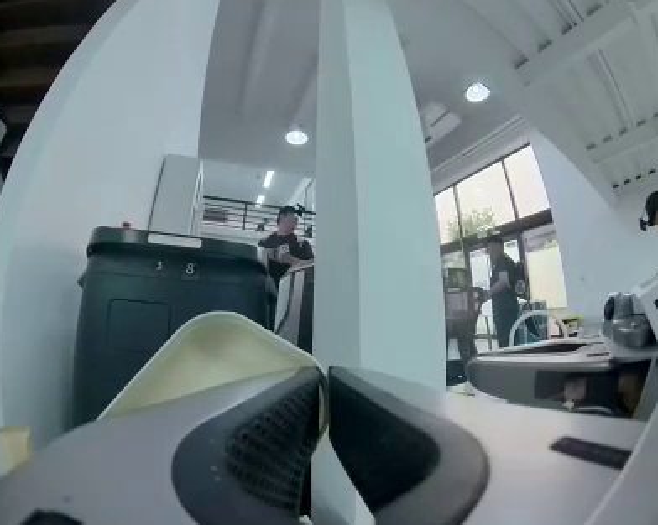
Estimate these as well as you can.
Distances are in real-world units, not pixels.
**Question:** Between the spot at pixel [348, 29] and the spot at pixel [219, 220], how far is it? No need to be exact.
**Answer:** 18 ft

**Question:** What's the spatial distance between the spot at pixel [433, 129] and the spot at pixel [499, 114]? No need to be exact.
**Answer:** 5 ft

**Question:** For the log: distance between the spot at pixel [146, 195] and the spot at pixel [460, 304]? No need to be exact.
**Answer:** 7 ft

**Question:** Given the spot at pixel [348, 29] and the spot at pixel [192, 150], return the one closer to the camera.
**Answer:** the spot at pixel [348, 29]

**Question:** does the spot at pixel [146, 195] sit closer to the lens than the spot at pixel [219, 220] does
**Answer:** yes

**Question:** Estimate the distance from the camera to the spot at pixel [433, 129]. No need to be exact.
**Answer:** 16 ft

**Question:** How much distance separates the camera from the spot at pixel [460, 304]? No need to be exact.
**Answer:** 6 ft

**Question:** What's the distance to the spot at pixel [499, 114] from the camera position? No need to be exact.
**Answer:** 13 ft

